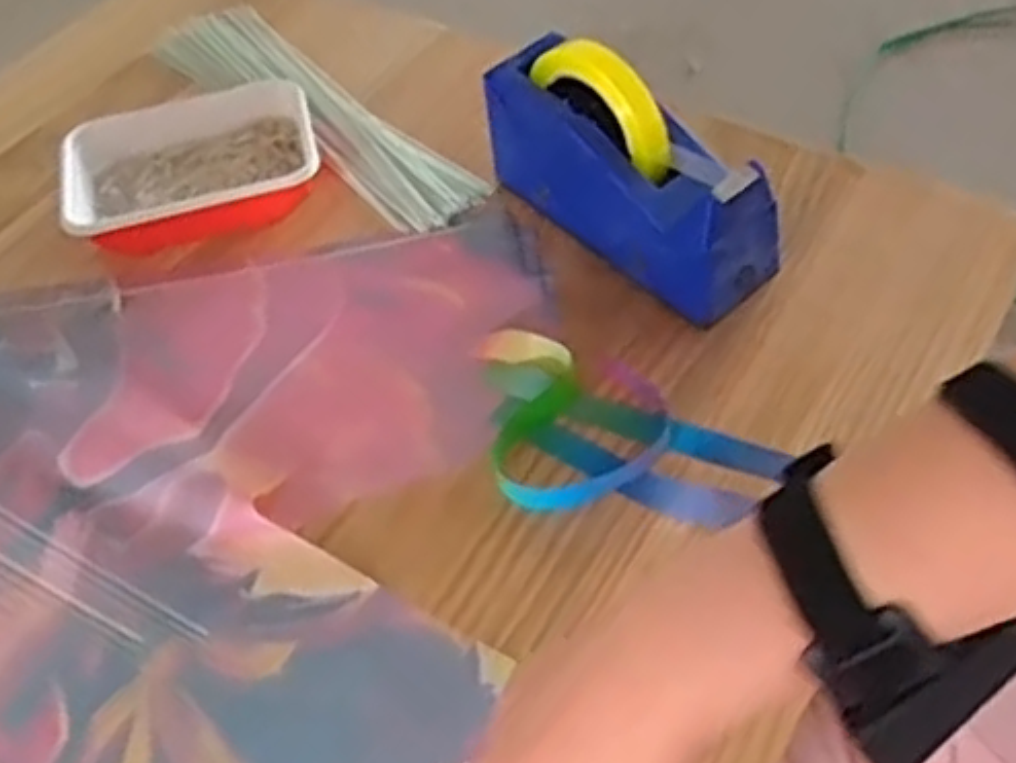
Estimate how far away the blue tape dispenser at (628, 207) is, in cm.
71.9
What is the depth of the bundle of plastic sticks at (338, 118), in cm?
86.4
